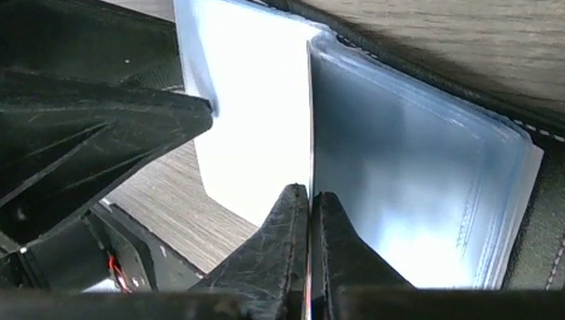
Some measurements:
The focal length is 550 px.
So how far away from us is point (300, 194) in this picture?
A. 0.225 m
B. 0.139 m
B
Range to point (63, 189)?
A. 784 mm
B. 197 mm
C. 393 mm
B
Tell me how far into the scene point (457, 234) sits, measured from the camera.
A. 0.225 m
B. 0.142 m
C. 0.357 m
B
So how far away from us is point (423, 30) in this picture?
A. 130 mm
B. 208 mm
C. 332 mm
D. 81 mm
A
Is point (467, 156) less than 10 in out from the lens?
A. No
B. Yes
B
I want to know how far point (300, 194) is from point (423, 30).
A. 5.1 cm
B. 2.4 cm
A
